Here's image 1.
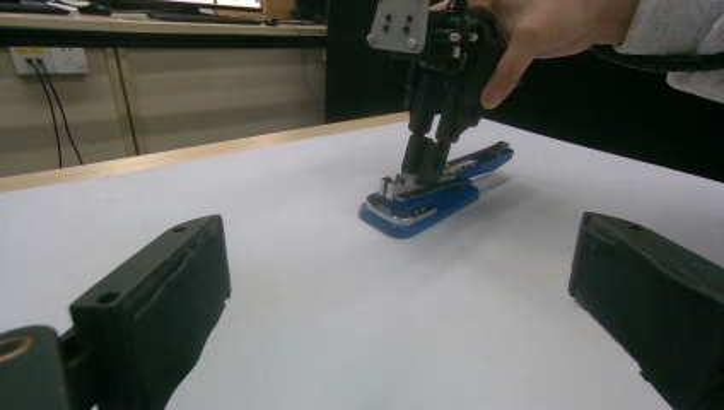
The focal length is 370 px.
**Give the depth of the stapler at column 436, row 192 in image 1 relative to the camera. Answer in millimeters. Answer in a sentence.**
The camera is 346 millimetres from the stapler at column 436, row 192 in image 1.

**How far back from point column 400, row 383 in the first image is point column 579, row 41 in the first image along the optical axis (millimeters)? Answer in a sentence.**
I'd say 92 millimetres.

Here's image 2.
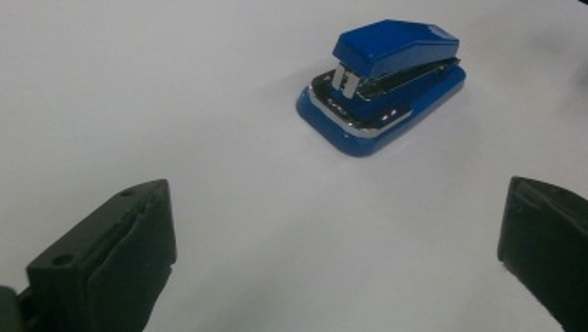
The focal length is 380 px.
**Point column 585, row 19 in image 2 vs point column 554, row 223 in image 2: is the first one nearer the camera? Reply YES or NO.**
NO.

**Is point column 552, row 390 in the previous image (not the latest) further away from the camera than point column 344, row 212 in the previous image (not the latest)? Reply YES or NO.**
NO.

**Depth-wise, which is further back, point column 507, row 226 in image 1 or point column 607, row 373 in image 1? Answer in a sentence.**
Point column 507, row 226 in image 1 is the farther one.

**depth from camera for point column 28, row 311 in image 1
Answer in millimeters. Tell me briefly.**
About 209 millimetres from the camera.

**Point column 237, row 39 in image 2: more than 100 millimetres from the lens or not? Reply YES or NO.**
YES.

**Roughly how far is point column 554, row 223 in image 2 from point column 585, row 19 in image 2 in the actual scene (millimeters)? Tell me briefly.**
Just about 478 millimetres.

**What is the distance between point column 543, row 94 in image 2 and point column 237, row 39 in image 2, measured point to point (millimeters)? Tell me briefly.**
245 millimetres

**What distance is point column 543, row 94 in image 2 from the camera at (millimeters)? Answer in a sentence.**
Point column 543, row 94 in image 2 sits about 300 millimetres away.

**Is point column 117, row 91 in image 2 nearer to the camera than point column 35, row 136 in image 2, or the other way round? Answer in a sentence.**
Point column 35, row 136 in image 2 is the nearer one.

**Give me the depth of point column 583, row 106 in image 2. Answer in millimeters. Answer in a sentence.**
I'd estimate 301 millimetres.

